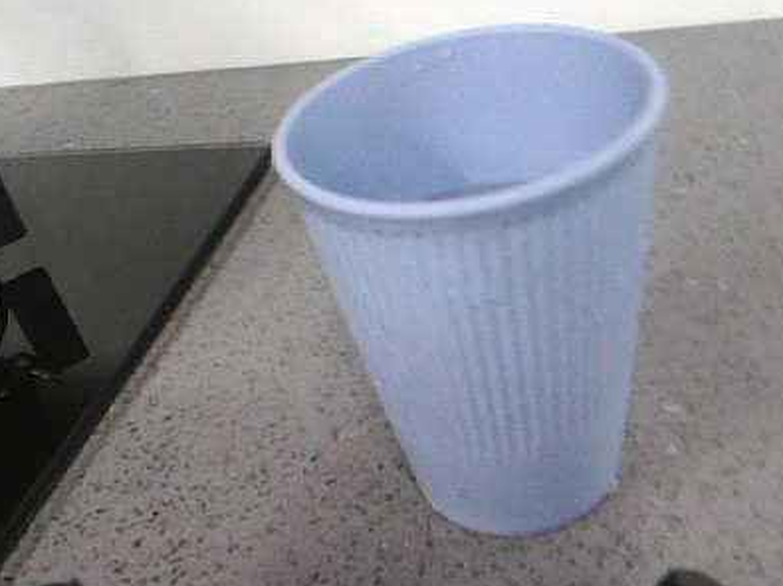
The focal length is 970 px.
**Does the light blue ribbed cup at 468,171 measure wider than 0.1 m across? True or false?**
false

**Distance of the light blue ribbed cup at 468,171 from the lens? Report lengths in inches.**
9.9

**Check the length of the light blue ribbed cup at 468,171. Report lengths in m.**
0.115

